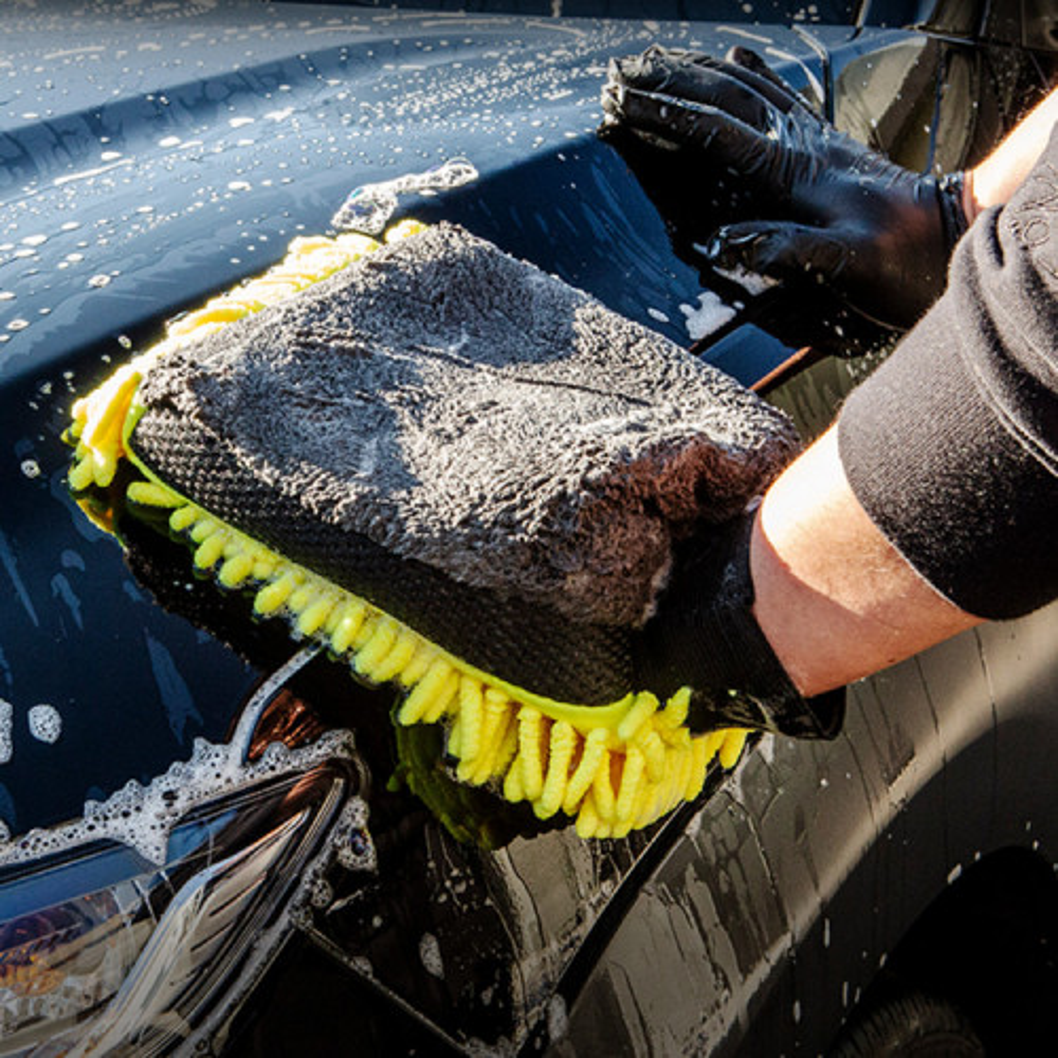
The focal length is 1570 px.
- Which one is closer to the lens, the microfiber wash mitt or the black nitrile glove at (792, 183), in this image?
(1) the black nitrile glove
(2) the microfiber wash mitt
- 2
